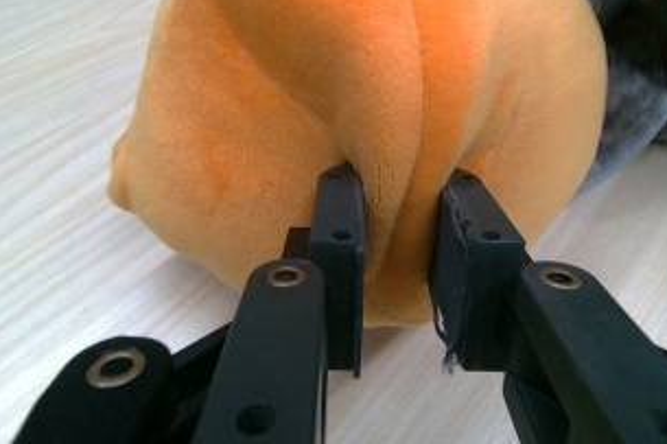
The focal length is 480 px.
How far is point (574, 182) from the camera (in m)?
0.127
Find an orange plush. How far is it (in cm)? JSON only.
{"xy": [372, 60], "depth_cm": 10.0}
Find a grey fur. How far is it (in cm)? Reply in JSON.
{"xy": [657, 101], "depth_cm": 18.0}
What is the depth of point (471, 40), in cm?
10.1
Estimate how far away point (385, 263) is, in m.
0.099
